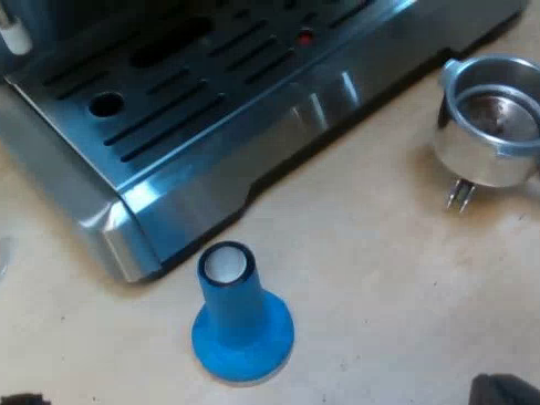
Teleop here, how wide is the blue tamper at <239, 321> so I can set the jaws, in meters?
0.045m

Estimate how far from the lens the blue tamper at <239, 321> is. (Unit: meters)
0.297m

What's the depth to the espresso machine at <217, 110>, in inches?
13.8in

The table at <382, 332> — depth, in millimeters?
333mm

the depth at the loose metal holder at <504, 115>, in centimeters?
34.1cm

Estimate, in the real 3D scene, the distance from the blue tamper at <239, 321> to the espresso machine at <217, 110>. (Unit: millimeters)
120mm

